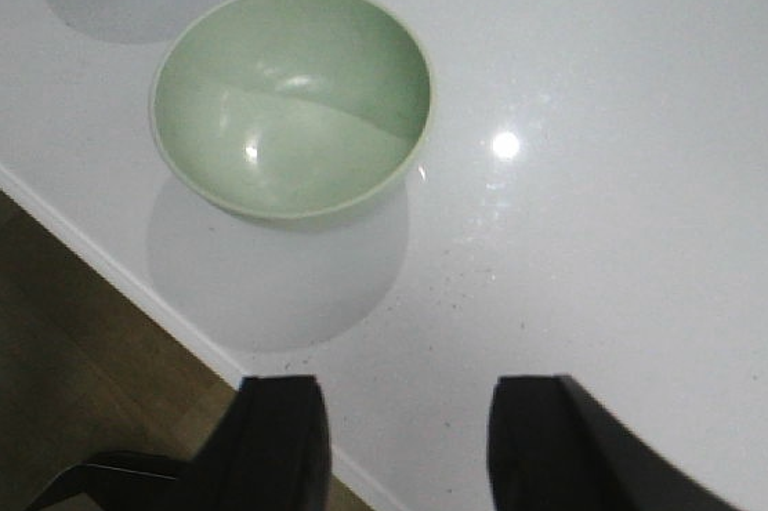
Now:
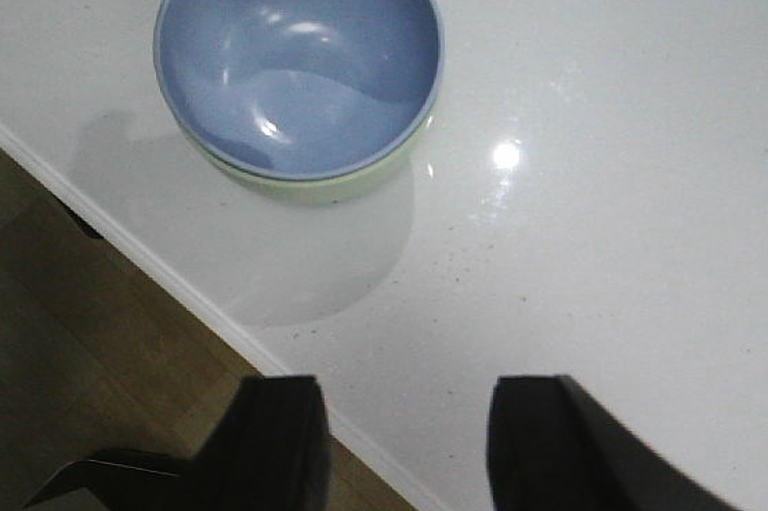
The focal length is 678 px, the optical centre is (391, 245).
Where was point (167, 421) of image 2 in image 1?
[166, 423]
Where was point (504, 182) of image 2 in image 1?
[501, 203]
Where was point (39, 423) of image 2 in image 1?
[37, 426]
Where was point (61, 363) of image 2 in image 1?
[58, 366]
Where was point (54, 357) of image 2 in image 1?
[51, 359]
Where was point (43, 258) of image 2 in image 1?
[38, 260]
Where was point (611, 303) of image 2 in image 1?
[610, 328]
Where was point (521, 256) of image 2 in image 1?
[518, 280]
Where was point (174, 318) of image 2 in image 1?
hidden
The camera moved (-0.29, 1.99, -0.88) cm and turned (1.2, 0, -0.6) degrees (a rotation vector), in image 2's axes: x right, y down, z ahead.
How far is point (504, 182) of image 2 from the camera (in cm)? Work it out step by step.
In image 1: (501, 203)
Lens distortion: small
With the camera's turn undone = (501, 203) rotated by (-1.2, 0, 0.6) degrees = (501, 218)
Shift in y = 218 - 182 = 36 px
Pixels from centre = 218 - 245 = -27 px
Depth = (focal length × move down - pixels from centre × move ahead) / shift = (678 × 1.99 - (-27) × (-0.88)) / 36 = (1349.22 - 23.76) / 36 = 1325.46 / 36 = 36.8 cm
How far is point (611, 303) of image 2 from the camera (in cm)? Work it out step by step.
In image 1: (610, 328)
Lens distortion: small
With the camera's turn undone = (610, 328) rotated by (-1.2, 0, 0.6) degrees = (610, 345)
Shift in y = 345 - 303 = 42 px
Pixels from centre = 345 - 245 = 100 px
Depth = (focal length × move down - pixels from centre × move ahead) / shift = (678 × 1.99 - 100 × (-0.88)) / 42 = (1349.22 - (-88)) / 42 = 1437.22 / 42 = 34.2 cm
